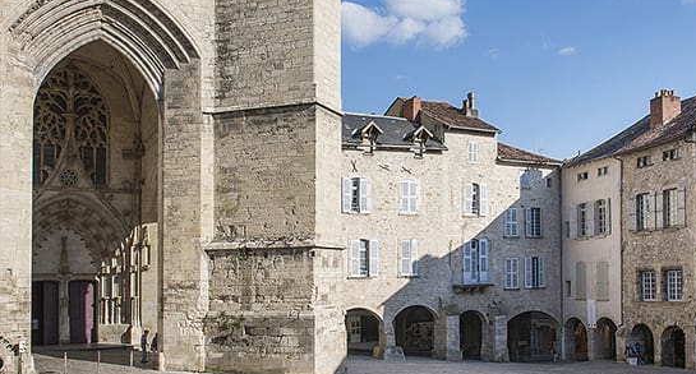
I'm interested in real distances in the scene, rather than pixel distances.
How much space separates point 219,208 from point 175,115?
2367mm

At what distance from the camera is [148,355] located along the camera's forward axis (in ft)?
78.1

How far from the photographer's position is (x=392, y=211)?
30764 mm

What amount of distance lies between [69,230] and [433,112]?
519 inches

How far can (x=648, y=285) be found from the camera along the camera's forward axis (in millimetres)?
27821

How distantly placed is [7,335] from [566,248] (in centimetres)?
2079

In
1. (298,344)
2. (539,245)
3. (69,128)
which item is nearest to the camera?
(298,344)

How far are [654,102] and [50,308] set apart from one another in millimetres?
20043

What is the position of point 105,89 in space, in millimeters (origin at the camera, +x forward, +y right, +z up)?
(27222, -7138, 2862)

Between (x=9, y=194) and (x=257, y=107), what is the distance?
541 centimetres

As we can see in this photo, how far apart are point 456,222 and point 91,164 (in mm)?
12515

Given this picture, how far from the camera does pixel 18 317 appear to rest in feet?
62.5

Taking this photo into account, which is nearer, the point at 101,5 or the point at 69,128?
the point at 101,5

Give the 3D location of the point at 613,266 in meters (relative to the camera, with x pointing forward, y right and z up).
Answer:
(29.70, 8.80, -2.63)

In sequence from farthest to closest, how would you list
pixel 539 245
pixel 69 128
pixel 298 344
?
1. pixel 539 245
2. pixel 69 128
3. pixel 298 344

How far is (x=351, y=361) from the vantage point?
2701 cm

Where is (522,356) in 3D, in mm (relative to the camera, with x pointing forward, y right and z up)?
(35580, 6902, -6705)

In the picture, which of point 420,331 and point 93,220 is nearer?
point 93,220

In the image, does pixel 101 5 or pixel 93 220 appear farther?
pixel 93 220

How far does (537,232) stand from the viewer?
3333 centimetres

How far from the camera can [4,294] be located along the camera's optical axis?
18784 millimetres

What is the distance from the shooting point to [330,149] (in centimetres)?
2030

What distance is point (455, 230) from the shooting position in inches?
1258
